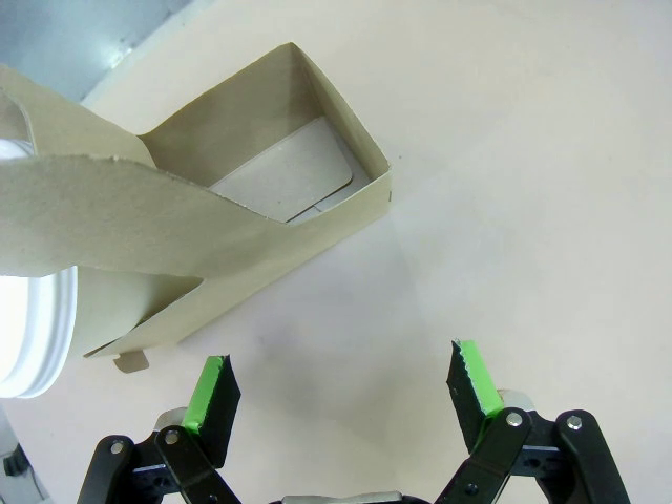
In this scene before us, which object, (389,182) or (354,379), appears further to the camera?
(354,379)

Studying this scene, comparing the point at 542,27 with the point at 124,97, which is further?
the point at 124,97

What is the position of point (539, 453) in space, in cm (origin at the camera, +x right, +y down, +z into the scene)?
(5.5, 5.3, 8.4)

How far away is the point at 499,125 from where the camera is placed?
0.234 metres

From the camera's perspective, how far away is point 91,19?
143.3 cm

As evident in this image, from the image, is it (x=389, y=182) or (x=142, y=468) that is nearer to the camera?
(x=142, y=468)

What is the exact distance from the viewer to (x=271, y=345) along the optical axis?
0.243 m

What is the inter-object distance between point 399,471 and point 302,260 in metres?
0.155

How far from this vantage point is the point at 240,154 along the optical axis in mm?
244

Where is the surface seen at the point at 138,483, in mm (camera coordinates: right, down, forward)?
(-55, 63, 83)

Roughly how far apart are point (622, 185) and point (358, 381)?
234 mm

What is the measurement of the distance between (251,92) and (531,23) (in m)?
0.228

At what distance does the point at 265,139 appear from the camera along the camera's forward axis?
243 millimetres

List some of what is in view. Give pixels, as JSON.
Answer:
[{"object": "carrier", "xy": [264, 210]}]

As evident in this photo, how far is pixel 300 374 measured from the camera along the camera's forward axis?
23.9cm

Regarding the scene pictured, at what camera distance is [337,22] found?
0.256 m

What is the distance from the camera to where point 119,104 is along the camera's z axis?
27.8 centimetres

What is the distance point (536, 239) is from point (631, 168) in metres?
0.105
